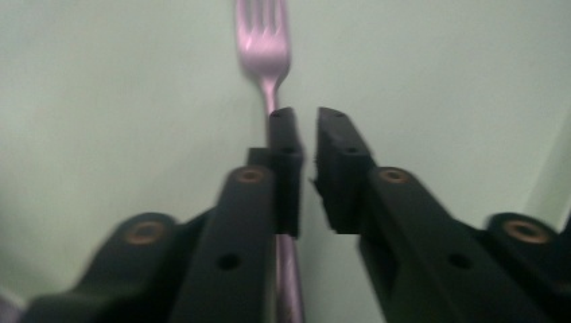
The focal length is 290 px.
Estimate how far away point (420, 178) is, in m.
0.146
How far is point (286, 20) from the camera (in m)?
0.144
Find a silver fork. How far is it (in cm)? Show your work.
Location: (263, 31)
Endpoints: (240, 58), (288, 54)
Span in pixels = sqrt((288 - 240)^2 + (58 - 54)^2) = 48 px
Real span: about 2.3 cm
Distance from the camera = focal length * real span / span in pixels = 290 * 2.3 / 48 = 13.9 cm
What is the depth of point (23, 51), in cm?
12.3
